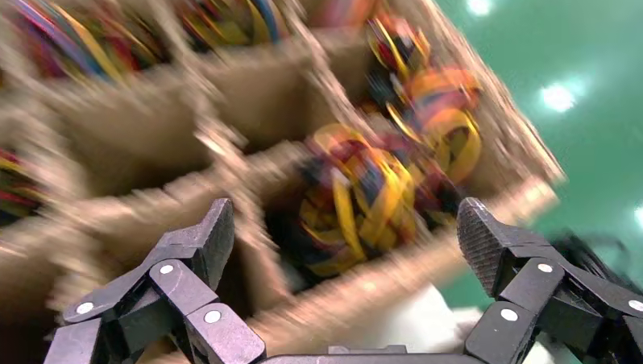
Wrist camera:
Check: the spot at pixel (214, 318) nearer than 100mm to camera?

yes

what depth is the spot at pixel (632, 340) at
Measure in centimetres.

7.6cm

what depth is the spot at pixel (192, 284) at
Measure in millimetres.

91mm

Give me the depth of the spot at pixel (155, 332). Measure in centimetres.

9.5cm

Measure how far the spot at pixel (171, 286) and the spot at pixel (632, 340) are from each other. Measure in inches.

4.3in

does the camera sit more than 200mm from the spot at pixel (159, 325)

no

